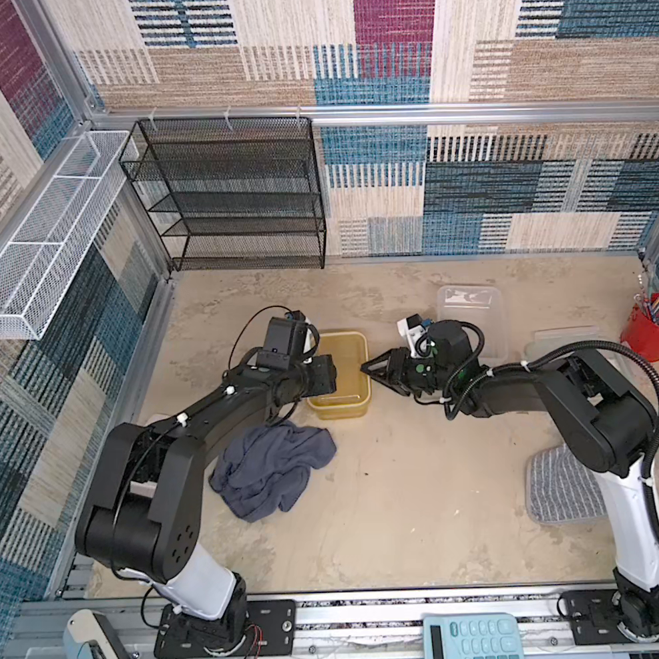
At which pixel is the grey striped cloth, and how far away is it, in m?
(560, 490), 0.870 m
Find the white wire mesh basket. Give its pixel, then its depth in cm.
(28, 277), 73.9 cm
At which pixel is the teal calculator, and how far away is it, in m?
(464, 651), 0.710 m
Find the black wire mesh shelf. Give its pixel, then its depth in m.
(220, 192), 1.114 m
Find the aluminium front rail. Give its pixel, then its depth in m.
(380, 626), 0.766 m
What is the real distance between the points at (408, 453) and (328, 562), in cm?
22.4
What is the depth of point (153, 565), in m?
0.451
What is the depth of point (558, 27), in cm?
85.6
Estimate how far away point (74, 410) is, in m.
0.908
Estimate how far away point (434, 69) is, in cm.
90.9
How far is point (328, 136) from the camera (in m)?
1.018
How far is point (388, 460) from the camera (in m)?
0.921
